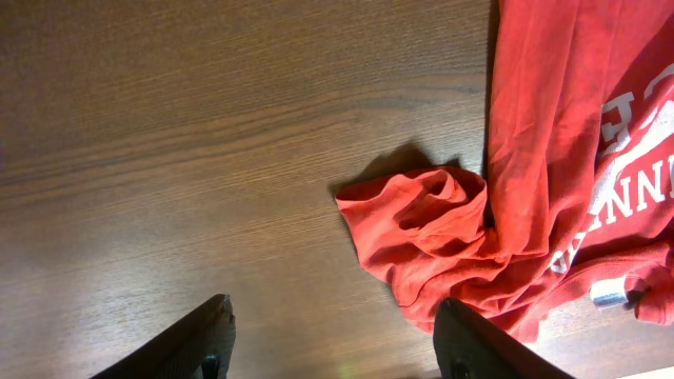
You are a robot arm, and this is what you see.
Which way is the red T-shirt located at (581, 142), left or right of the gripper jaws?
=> right
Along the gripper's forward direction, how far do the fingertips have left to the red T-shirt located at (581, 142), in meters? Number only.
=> 0.195
